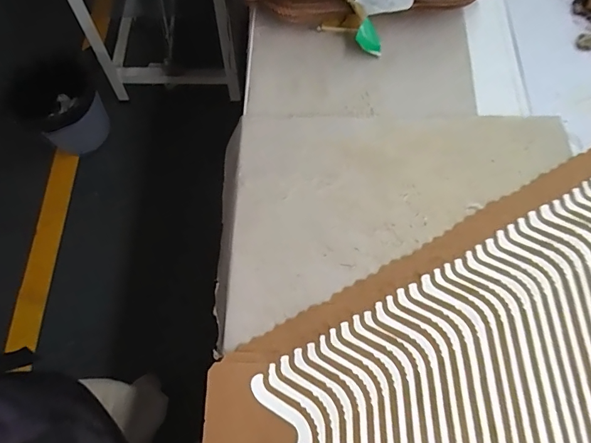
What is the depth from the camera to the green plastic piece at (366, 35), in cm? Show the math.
Opposite edges: (361, 20), (378, 57)
True size across the view ≈ 6.6 cm
Size in the image = √((378 - 361)² + (57 - 20)²) = 41 px
Focal length ≈ 430 px
Distance from the camera = focal length · true size / size in the image = 430 · 6.6 / 41 = 69.2 cm
